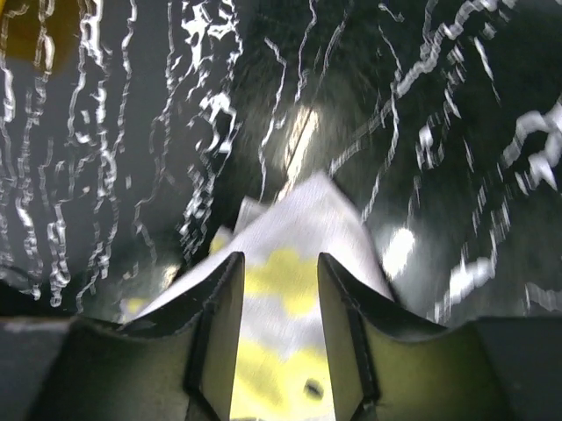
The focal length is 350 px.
The camera is separated from the spot at pixel 246,216 by 0.248 metres.
Of the spot at pixel 537,290 and the spot at pixel 188,206, the one with the larger depth is the spot at pixel 188,206.
The distance between the lens and the spot at pixel 3,220 is 0.403 metres.
The range from the camera to the spot at pixel 360,385 is 0.070 metres.
